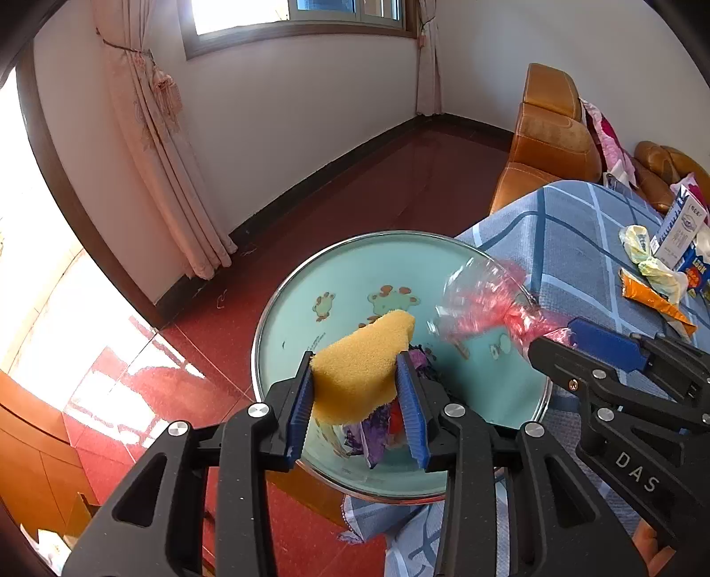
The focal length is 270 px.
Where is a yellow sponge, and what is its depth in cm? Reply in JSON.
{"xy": [359, 377], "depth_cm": 10.9}
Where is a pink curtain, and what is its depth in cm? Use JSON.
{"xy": [168, 177], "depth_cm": 60.7}
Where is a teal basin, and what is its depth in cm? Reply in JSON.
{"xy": [355, 275], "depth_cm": 27.3}
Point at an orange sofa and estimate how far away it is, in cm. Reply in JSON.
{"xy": [550, 132], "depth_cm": 73.3}
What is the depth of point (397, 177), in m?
1.537
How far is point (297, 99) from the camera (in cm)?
100.4
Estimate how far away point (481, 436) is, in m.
0.065
